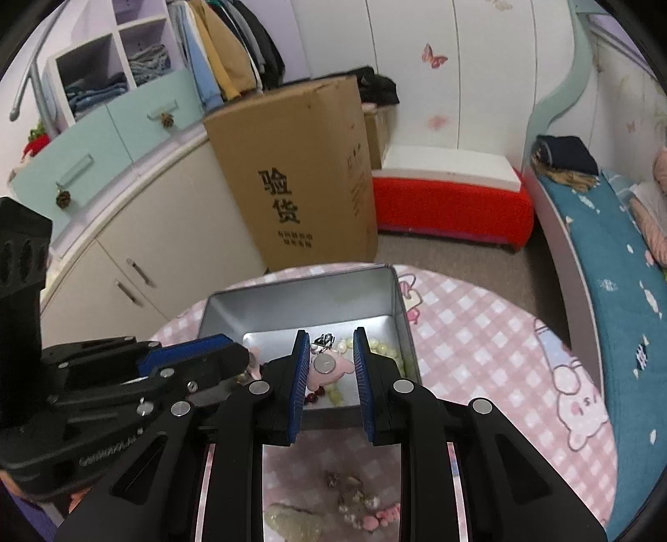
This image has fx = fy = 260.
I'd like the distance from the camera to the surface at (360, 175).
84.8 cm
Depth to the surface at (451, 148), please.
111.7 cm
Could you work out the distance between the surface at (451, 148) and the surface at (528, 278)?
76.5 cm
